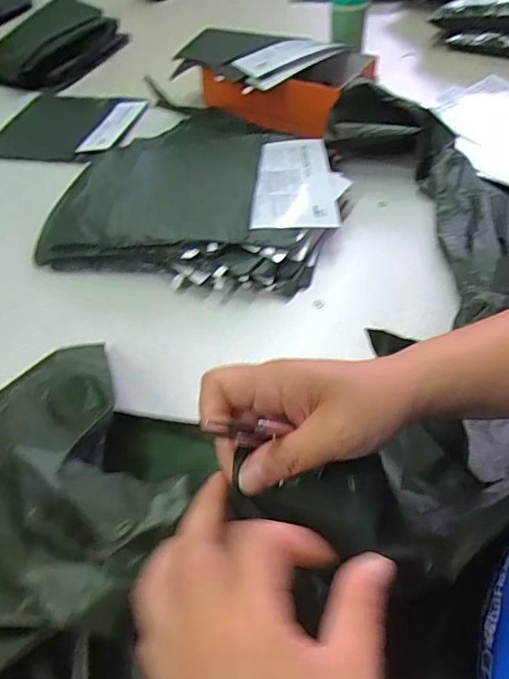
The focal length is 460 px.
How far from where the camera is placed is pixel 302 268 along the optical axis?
64.8 cm

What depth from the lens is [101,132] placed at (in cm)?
91.3

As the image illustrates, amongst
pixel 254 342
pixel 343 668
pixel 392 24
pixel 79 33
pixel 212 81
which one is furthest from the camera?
pixel 392 24

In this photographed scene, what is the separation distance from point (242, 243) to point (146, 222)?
0.553 ft

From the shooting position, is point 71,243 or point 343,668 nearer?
point 343,668

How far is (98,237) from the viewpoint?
0.670 meters

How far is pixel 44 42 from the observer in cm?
111.2

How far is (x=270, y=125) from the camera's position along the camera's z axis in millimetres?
860

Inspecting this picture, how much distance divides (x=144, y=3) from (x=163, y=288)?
1.195m

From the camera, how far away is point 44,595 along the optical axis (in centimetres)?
28.2

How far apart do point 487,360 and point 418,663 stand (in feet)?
0.689

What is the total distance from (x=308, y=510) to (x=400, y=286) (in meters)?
0.478

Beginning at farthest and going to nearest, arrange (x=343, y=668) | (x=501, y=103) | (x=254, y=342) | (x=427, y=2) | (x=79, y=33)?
(x=427, y=2), (x=79, y=33), (x=501, y=103), (x=254, y=342), (x=343, y=668)

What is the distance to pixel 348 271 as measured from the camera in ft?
2.191

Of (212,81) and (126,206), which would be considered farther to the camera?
(212,81)

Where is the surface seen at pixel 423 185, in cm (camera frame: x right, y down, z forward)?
(28.1, -25.7, 76.9)

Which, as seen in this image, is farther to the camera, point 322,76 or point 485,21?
point 485,21

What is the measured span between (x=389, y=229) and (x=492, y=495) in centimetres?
47.4

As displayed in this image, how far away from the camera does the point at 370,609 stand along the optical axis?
189 mm

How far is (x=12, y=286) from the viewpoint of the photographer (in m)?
0.683

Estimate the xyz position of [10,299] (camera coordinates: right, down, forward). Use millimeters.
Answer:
(-354, -58, 668)

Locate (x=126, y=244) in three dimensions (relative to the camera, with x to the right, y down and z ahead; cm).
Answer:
(-18.3, -13.6, 66.3)

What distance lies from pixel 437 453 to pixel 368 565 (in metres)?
0.190
